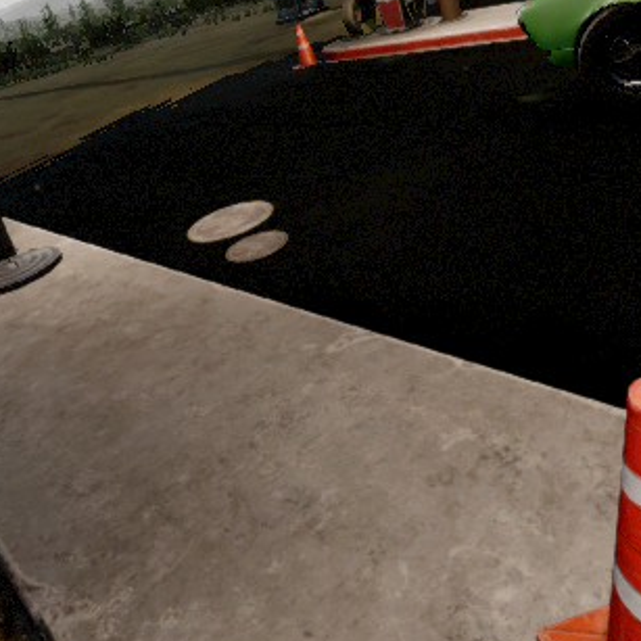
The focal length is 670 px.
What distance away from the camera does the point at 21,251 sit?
5044 millimetres

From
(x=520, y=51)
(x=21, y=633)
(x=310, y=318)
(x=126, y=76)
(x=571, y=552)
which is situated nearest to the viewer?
(x=571, y=552)

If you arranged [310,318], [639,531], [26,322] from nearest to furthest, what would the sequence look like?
[639,531] < [310,318] < [26,322]

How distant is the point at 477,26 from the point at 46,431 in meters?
7.59

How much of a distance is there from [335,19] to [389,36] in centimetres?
714

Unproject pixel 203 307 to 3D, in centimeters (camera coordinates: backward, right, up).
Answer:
(-334, -59, 9)

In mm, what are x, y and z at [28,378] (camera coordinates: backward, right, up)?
(-3205, -1391, -254)

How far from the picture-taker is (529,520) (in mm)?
1819

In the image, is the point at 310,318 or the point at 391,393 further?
the point at 310,318

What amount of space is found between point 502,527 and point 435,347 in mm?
1146

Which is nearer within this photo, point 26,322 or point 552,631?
point 552,631

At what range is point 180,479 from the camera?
7.57ft

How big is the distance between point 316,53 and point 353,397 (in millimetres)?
10458

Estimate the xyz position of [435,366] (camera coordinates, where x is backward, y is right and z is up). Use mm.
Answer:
(-2446, 399, -139)

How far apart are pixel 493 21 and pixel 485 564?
7.99 metres

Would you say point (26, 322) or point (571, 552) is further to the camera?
point (26, 322)

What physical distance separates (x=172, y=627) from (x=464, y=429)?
98 cm

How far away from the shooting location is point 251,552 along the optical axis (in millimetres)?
1972

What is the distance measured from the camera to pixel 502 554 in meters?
1.76

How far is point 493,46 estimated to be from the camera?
306 inches

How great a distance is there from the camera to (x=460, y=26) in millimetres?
8575

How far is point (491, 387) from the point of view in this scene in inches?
89.5

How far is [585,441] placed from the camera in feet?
6.50
